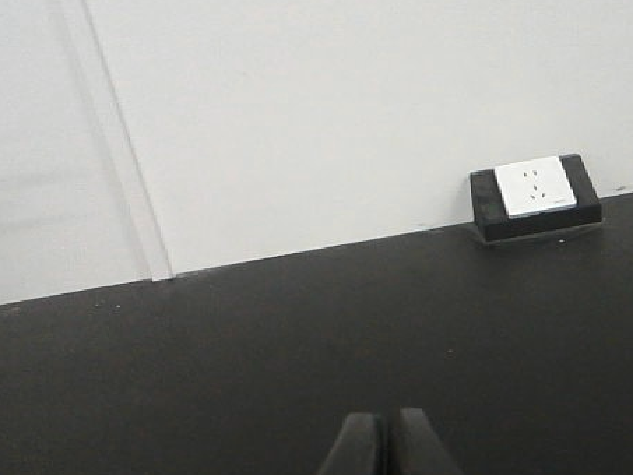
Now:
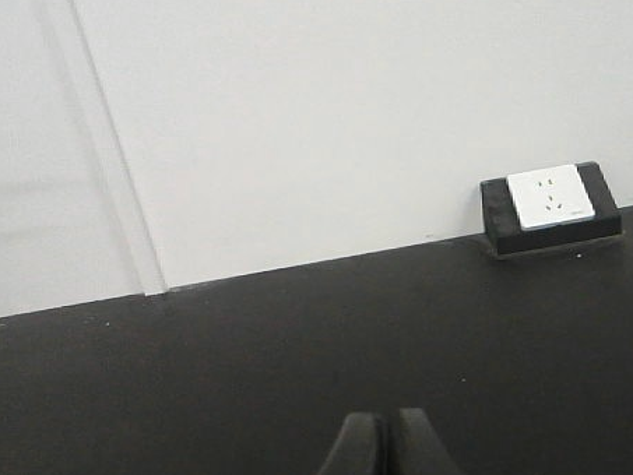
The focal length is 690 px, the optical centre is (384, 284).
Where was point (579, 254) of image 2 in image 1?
[561, 240]
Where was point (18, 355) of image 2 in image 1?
[36, 335]
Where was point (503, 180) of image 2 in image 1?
[491, 172]
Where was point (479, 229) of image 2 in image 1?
[469, 218]
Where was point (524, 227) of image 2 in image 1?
[510, 215]
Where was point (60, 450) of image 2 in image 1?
[81, 417]
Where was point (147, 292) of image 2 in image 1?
[155, 278]
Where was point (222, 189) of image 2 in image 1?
[226, 180]
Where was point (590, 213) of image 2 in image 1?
[572, 201]
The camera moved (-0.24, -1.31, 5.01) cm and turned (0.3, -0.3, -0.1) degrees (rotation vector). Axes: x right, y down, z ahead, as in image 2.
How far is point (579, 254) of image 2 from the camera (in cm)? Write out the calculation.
Match in image 1: (561, 240)
Lens distortion: small
Without the rotation = (561, 240) rotated by (-0.3, 0.3, 0.1) degrees = (565, 244)
Disparity in x = 565 − 579 = -14 px
Pixels from centre = 565 − 384 = 181 px
Depth = (focal length × move right − pixels from centre × move ahead) ÷ disparity = (690 × (-0.24) − 181 × 5.01) ÷ (-14) = (-165.6 − 906.81) ÷ (-14) = -1072.41 ÷ (-14) = 76.6 cm
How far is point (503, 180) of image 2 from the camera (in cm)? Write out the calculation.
Match in image 1: (491, 172)
Lens distortion: small
Without the rotation = (491, 172) rotated by (-0.3, 0.3, 0.1) degrees = (495, 176)
Disparity in x = 495 − 503 = -8 px, too small to triangulate
Depth ≈ 83.8 cm
